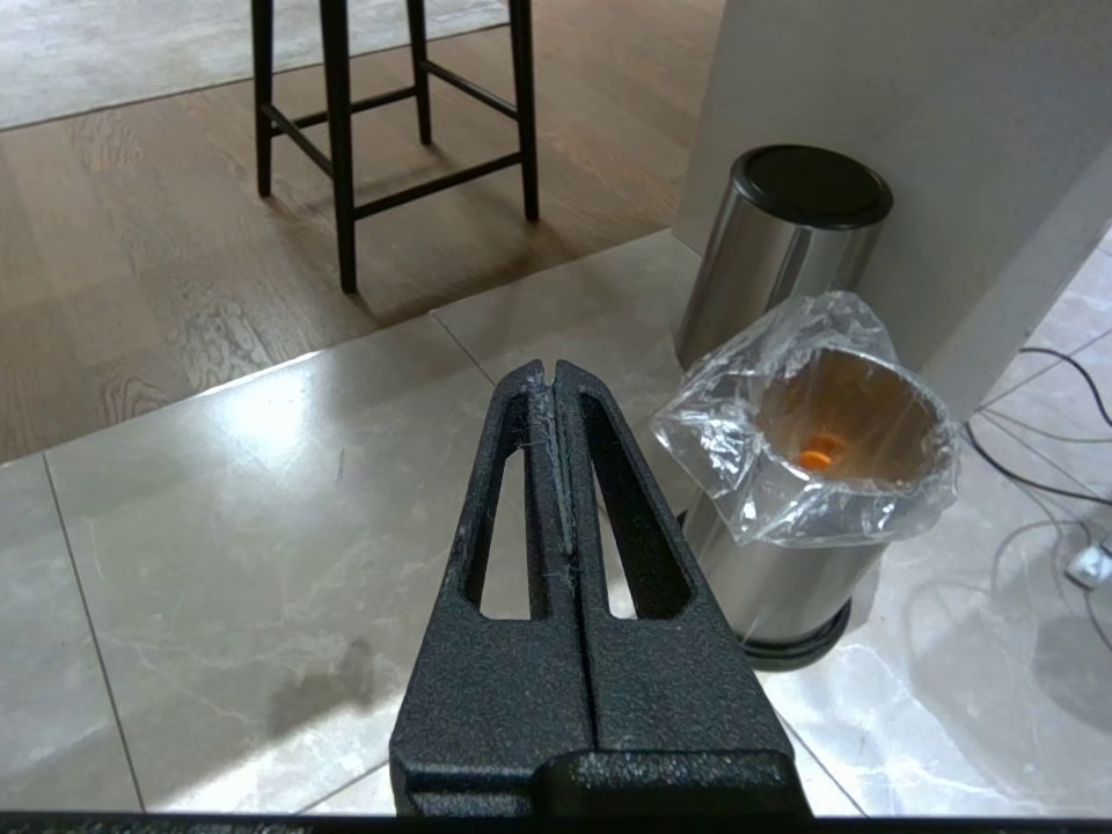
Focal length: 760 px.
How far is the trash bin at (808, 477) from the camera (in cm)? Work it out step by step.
Physical span ≈ 26.5 cm
Endpoints: (719, 349), (871, 567)
Span in pixels = √((871 − 719)² + (567 − 349)²) = 266 px
Distance = focal length × physical span / span in pixels = 760 × 26.5 / 266 = 75.7 cm
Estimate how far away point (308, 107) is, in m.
1.786
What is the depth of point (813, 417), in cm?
81.6
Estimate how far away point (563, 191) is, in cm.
155.9
